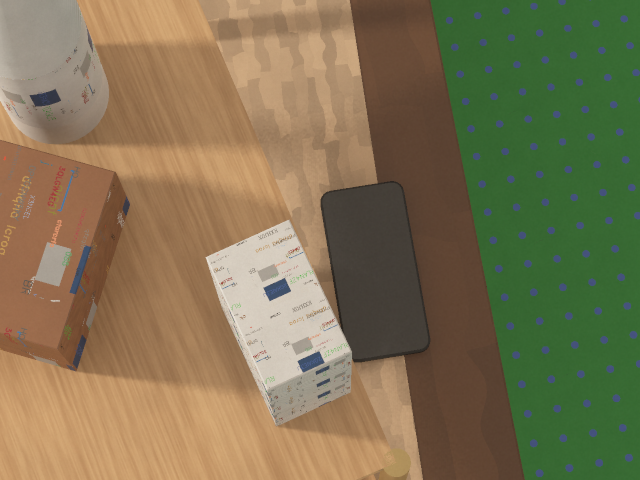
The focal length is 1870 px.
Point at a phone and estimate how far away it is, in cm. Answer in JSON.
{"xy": [375, 271], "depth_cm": 165.5}
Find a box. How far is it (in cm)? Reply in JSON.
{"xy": [282, 322], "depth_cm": 115.4}
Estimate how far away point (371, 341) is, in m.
1.641
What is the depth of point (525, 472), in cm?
231.2
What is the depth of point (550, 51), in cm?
243.7
